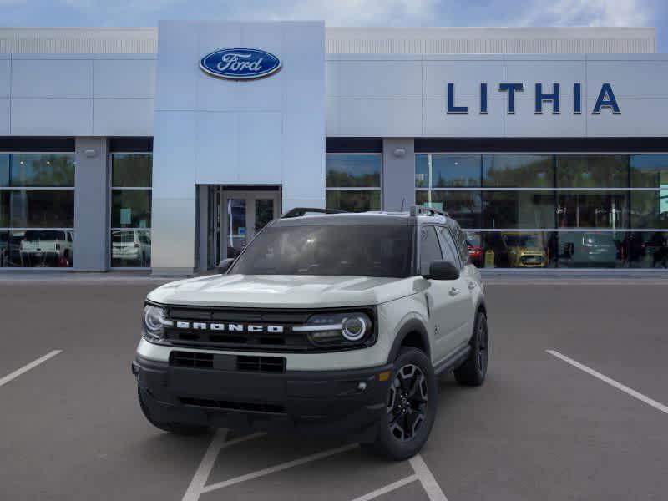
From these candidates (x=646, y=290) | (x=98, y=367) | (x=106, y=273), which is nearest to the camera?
(x=98, y=367)

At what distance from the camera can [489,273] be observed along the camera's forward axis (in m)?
24.0

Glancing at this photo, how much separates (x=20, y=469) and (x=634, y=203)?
2476 centimetres

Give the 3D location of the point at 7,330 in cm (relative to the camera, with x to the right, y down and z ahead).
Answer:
(-546, 134, 1100)

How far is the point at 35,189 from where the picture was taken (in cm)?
2467

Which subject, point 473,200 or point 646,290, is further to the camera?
point 473,200

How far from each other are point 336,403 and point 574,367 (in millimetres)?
4829

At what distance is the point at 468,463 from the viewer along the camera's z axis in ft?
14.8

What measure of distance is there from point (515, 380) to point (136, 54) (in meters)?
19.8

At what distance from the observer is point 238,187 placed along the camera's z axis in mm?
25578

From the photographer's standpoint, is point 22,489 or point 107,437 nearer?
point 22,489

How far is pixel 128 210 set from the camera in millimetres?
24625

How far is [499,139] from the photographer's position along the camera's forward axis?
2436 centimetres

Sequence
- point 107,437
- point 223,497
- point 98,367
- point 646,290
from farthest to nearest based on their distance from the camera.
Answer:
point 646,290 → point 98,367 → point 107,437 → point 223,497

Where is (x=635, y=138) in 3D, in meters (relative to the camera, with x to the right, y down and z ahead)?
(11.11, -4.14, 24.23)

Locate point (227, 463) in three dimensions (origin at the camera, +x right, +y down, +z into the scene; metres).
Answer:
(-0.73, 1.46, 4.50)

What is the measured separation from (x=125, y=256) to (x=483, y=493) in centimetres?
2249

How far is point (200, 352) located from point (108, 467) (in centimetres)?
107

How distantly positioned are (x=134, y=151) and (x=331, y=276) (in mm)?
21326

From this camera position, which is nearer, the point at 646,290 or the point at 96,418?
the point at 96,418

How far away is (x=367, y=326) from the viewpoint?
418cm

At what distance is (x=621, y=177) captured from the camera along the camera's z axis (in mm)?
24828

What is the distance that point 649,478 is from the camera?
4.21 metres
